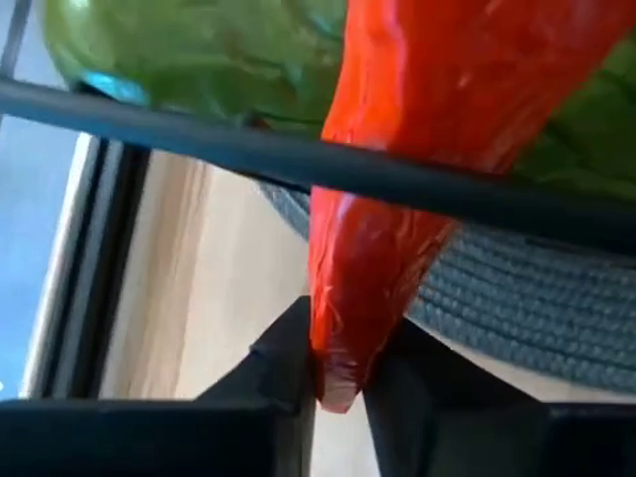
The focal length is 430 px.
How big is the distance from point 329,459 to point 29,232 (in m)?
1.470

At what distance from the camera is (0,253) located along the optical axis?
133.0cm

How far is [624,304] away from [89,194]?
21.1cm

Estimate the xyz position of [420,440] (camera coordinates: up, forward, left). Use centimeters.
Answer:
(-3.1, 6.6, -1.6)

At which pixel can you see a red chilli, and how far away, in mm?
[374,252], 62 mm

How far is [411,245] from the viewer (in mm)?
60

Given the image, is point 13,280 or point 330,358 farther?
point 13,280

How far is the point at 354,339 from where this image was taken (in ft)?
0.243

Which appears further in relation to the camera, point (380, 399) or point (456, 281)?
point (456, 281)

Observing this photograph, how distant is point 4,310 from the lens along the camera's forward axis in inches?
50.90

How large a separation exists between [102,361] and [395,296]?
168mm

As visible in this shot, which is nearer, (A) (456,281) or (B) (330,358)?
(B) (330,358)

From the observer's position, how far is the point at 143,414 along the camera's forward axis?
3.3 centimetres

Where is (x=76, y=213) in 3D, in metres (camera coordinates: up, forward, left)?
(0.011, 0.188, 0.109)

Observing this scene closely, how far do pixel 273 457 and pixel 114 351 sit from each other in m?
0.180

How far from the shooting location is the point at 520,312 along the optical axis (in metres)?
0.148

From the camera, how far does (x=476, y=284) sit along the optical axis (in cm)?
15.3

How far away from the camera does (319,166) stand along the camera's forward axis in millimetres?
48
